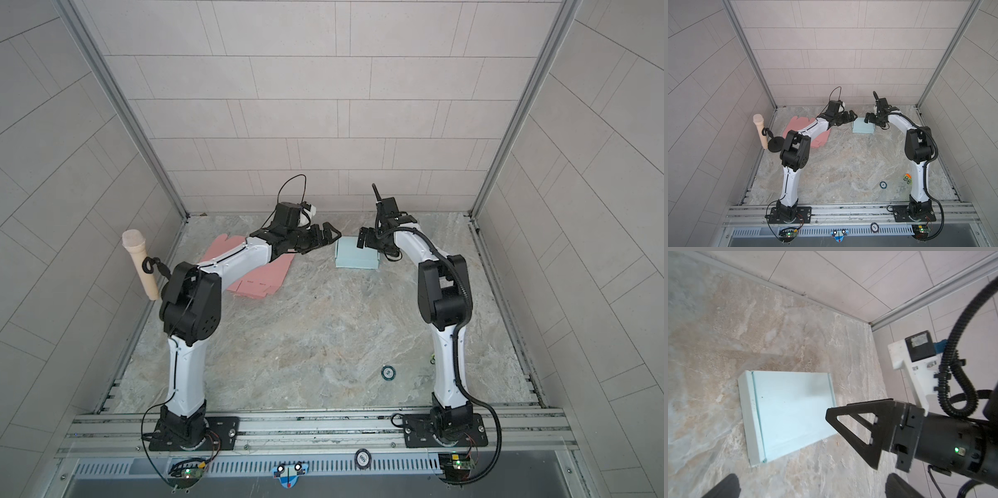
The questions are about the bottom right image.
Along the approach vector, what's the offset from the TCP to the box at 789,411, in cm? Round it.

about 12 centimetres

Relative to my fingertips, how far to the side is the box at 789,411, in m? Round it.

left by 0.03 metres

